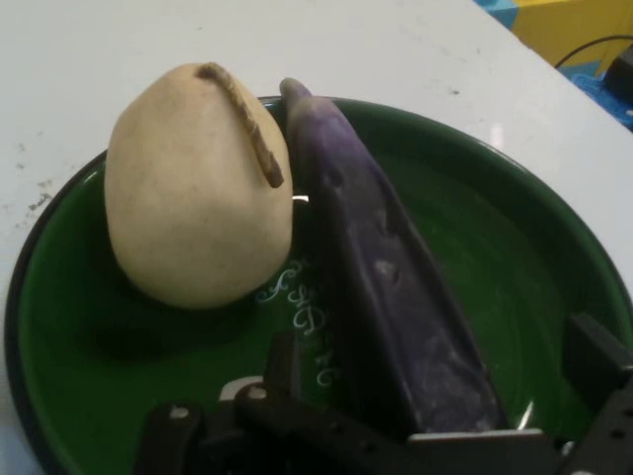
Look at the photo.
the pale yellow pear @ x=199, y=188 width across (mm) = 62
the pale yellow pear @ x=199, y=188 z-depth (mm) = 186
depth order the green plate @ x=514, y=228 vs the long purple eggplant @ x=396, y=277 - farther = green plate
